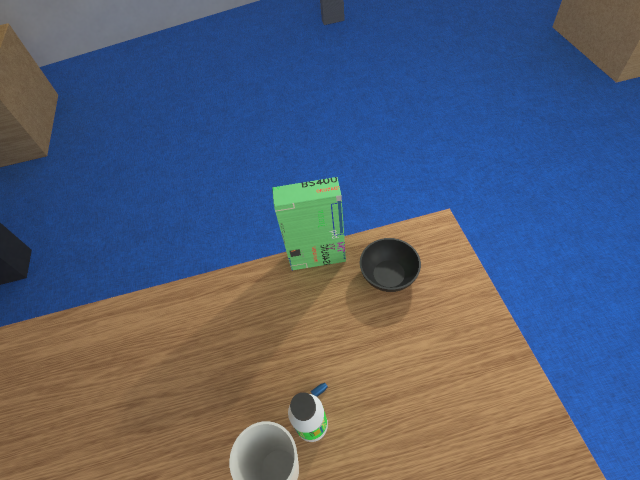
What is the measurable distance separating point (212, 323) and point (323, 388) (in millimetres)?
214

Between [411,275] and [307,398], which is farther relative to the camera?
[411,275]

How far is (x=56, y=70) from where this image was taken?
2.472m

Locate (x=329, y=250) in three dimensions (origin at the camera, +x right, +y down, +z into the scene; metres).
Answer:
(0.016, 0.017, 0.703)

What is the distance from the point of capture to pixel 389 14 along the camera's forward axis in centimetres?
250.2

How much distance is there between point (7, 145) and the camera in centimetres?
193.5

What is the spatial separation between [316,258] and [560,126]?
1.628 meters

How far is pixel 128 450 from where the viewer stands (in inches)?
23.30

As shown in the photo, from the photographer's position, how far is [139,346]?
0.681 m

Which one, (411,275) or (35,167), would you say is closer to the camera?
(411,275)

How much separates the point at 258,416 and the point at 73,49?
2.729 meters

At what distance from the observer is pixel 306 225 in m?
0.640

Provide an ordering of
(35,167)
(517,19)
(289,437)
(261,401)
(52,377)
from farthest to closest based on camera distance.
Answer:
1. (517,19)
2. (35,167)
3. (52,377)
4. (261,401)
5. (289,437)

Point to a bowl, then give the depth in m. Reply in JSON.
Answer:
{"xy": [390, 264], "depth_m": 0.723}

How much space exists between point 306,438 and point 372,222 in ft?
3.761

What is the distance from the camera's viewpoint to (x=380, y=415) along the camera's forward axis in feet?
1.933

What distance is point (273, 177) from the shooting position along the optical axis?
1820 mm

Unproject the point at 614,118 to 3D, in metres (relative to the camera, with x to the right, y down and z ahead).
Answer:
(1.280, -0.528, 1.842)
